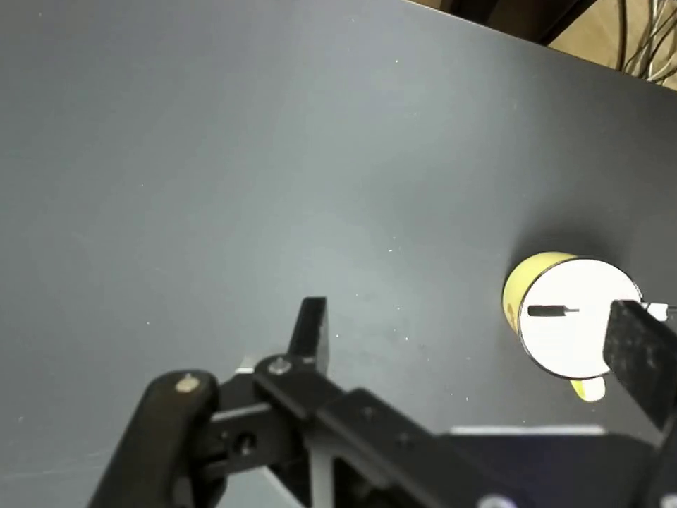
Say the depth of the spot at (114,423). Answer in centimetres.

54.6 cm

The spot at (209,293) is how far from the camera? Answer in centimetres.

51.5 cm

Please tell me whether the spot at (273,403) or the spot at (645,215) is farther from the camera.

The spot at (645,215)

